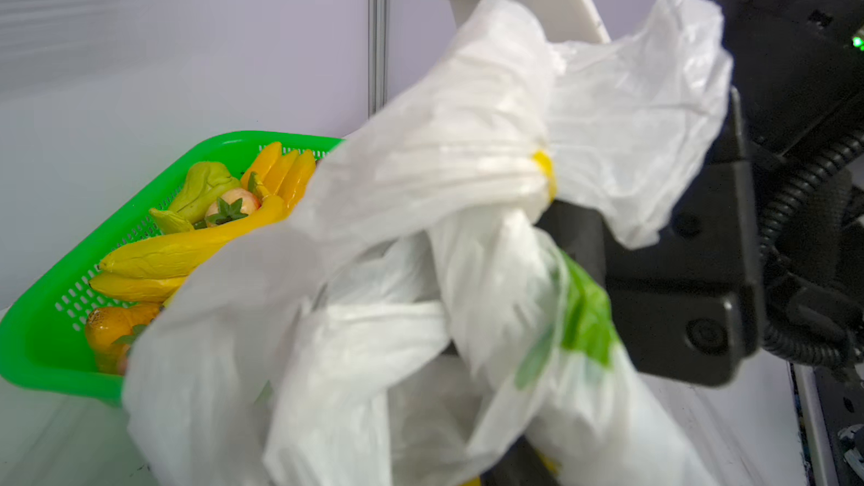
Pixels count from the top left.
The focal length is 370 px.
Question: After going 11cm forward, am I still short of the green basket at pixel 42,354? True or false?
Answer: true

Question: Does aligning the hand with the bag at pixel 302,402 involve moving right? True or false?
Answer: false

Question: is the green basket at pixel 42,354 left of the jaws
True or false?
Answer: true

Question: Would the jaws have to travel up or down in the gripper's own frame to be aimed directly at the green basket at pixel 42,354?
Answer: down

